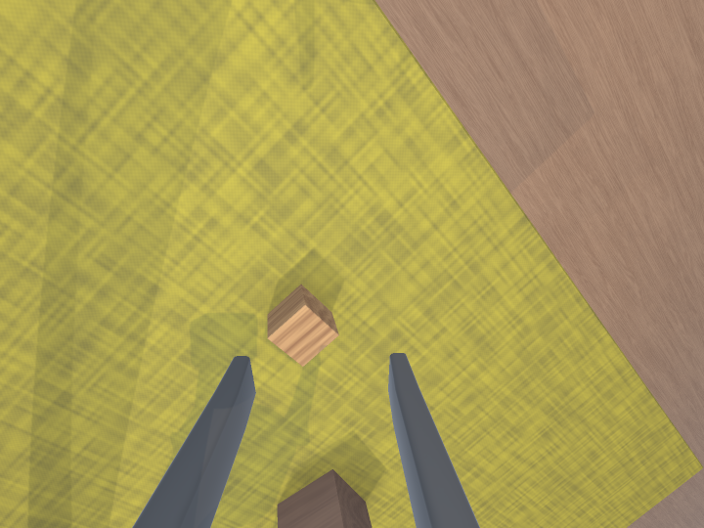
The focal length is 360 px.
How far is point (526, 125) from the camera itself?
1.093 metres

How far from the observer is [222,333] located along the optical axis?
0.273 meters

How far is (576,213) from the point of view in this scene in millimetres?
1243

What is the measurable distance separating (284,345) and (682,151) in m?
1.608

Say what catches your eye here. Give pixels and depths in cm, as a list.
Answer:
- block (301,326): 24.5 cm

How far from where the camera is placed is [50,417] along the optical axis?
0.268 m

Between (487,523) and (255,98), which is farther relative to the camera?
(487,523)

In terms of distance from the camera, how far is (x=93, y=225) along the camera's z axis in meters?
0.229

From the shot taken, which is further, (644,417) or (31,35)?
(644,417)

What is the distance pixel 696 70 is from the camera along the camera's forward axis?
1.147 meters

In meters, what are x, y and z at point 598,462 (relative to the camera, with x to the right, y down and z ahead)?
(0.296, 0.238, 0.434)

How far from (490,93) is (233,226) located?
3.386ft

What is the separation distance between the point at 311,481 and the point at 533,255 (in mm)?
291

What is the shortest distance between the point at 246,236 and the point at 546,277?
0.834 feet

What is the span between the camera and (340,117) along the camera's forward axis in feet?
0.776

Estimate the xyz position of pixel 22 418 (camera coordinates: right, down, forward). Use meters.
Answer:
(-0.240, 0.113, 0.264)

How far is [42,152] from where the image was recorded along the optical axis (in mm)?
209

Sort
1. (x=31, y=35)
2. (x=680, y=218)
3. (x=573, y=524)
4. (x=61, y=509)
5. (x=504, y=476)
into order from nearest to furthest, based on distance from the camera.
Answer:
1. (x=31, y=35)
2. (x=61, y=509)
3. (x=504, y=476)
4. (x=573, y=524)
5. (x=680, y=218)
